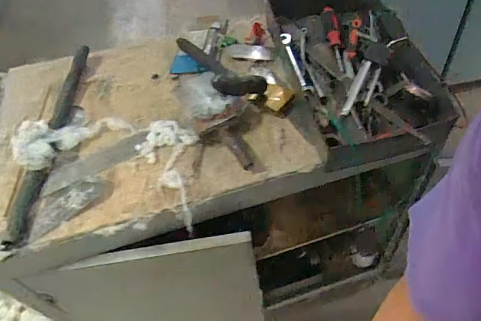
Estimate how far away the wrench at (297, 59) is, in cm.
75.9
